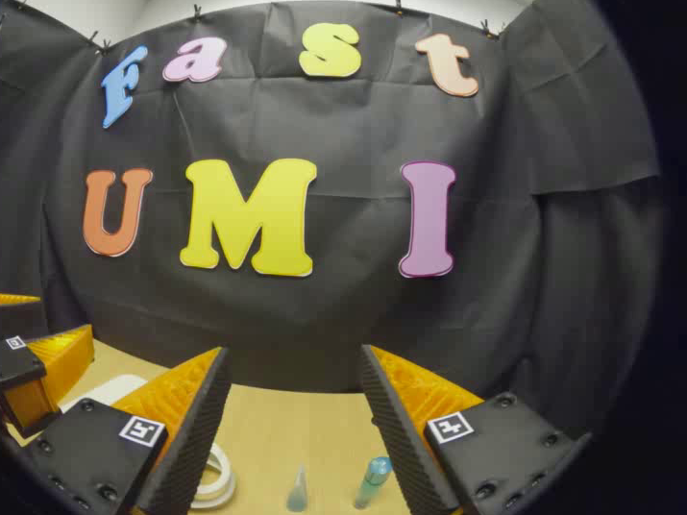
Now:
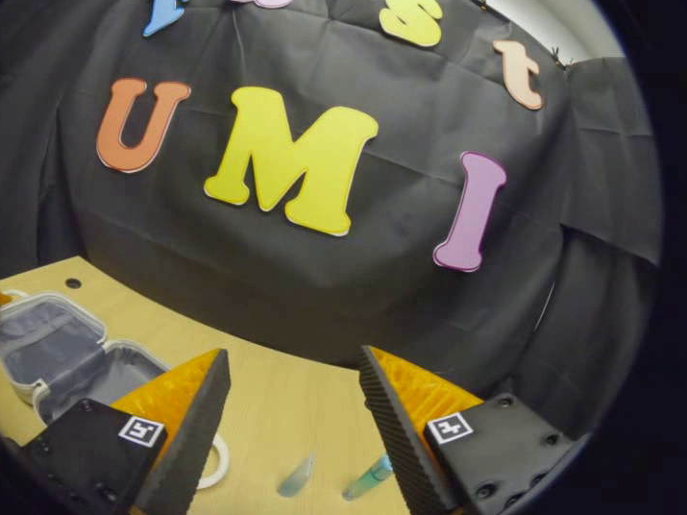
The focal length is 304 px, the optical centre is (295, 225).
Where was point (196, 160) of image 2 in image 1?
[169, 236]
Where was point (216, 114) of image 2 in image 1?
[177, 191]
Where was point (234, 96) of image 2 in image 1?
[188, 172]
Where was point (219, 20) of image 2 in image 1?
[163, 102]
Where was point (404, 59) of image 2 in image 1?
[330, 95]
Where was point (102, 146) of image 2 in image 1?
[88, 236]
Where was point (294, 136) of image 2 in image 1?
[245, 197]
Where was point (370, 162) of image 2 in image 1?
[317, 202]
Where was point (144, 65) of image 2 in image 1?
[109, 155]
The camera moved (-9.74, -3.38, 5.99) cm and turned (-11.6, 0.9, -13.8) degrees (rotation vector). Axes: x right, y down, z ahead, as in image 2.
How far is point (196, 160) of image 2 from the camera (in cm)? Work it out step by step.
In image 1: (169, 236)
Lens distortion: too large to triangulate
Depth by eye: about 73.5 cm
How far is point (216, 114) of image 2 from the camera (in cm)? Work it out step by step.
In image 1: (177, 191)
Lens distortion: too large to triangulate
Depth by eye: about 73.2 cm
